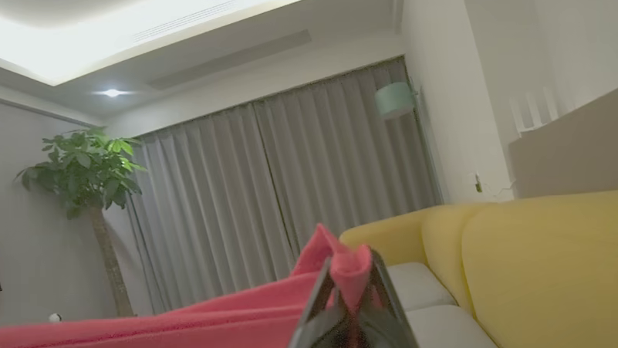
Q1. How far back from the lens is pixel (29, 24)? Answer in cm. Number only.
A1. 278.1

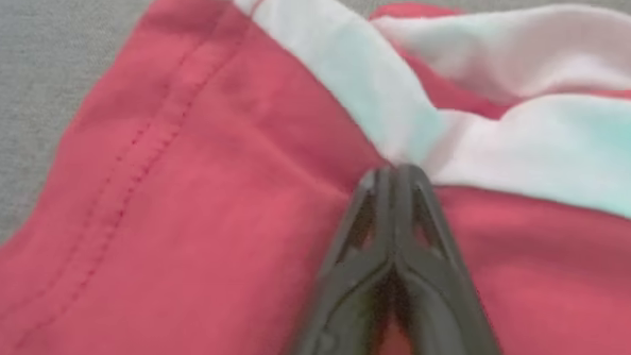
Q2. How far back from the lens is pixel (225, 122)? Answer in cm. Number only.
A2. 9.8

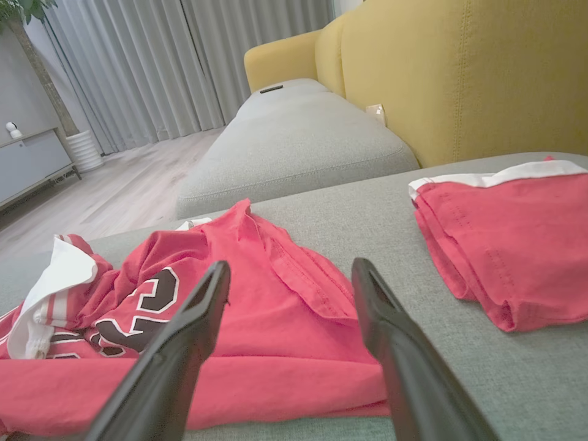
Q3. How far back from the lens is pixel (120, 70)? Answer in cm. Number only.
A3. 338.6

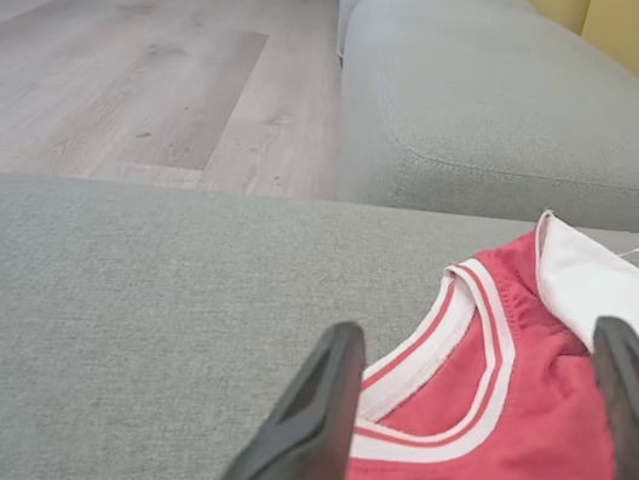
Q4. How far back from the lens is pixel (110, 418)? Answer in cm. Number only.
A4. 23.9

